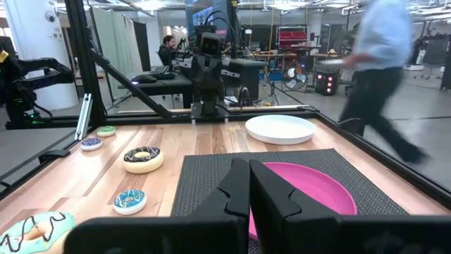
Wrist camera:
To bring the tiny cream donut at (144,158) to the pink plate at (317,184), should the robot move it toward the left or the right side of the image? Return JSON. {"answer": "right"}
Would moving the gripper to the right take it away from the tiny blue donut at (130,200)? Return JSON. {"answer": true}
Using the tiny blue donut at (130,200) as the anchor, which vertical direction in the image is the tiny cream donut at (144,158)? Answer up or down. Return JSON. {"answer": "up"}
